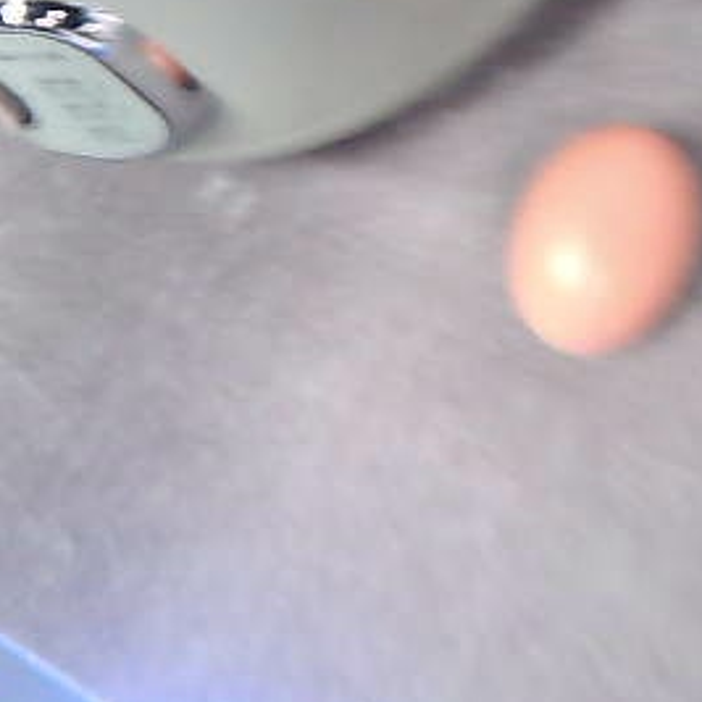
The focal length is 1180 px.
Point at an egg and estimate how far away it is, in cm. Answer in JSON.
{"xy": [608, 237], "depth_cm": 28.9}
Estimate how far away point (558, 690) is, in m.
0.305
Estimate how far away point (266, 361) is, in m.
0.354
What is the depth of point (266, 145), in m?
0.327
